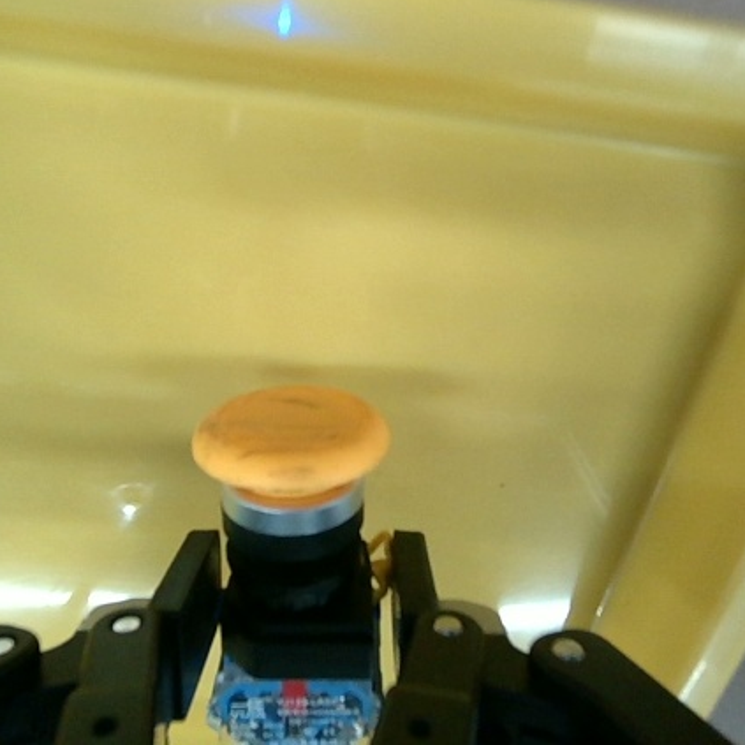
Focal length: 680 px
For a two-finger grasp, how wide is the round yellow-orange cap seen at (293, 437) in m?

0.040

